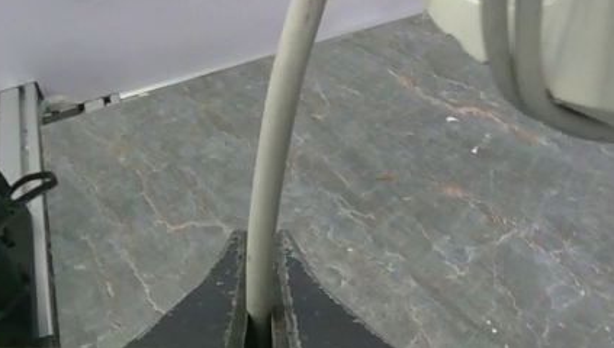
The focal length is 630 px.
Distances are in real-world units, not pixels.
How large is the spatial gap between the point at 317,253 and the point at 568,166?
0.753 feet

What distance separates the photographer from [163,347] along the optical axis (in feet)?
0.261

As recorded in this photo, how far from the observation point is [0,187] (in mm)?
415

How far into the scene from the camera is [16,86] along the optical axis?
70.7 centimetres

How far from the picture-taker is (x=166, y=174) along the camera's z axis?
578mm

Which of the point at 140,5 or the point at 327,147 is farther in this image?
the point at 140,5

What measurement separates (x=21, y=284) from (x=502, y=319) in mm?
358

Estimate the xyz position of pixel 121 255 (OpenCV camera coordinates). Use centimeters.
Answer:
(-15.5, 6.8, 51.2)

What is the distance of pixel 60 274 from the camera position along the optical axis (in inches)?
19.72

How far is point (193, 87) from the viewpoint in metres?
0.676

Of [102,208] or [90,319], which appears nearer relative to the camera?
[90,319]

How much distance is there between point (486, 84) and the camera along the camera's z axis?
0.638 metres

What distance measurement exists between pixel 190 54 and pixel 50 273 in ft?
1.153

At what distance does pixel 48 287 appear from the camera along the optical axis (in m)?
0.488

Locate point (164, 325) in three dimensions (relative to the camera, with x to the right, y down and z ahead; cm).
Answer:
(-2.1, 2.2, 8.9)

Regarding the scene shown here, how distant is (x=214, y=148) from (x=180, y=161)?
0.034 metres

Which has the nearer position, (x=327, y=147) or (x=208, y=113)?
(x=327, y=147)

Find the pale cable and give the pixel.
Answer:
[296,68]
